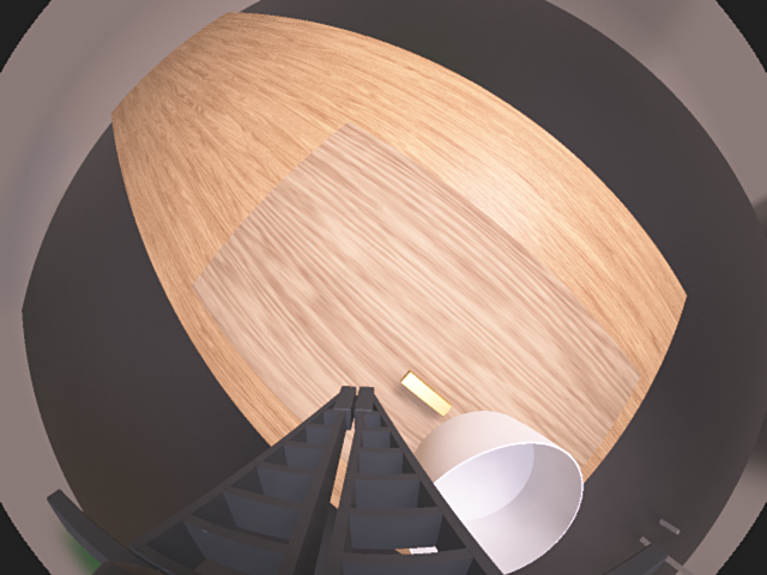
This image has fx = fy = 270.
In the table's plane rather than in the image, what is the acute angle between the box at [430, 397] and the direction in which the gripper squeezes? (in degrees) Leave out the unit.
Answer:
40
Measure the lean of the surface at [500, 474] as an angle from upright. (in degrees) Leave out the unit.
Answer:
90
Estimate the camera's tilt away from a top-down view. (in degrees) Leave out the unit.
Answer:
11
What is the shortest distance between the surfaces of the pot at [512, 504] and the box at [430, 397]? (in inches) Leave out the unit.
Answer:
0.5
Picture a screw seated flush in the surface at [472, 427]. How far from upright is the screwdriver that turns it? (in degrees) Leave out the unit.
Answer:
89
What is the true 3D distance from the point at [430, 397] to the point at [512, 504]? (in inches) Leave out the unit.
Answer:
7.4
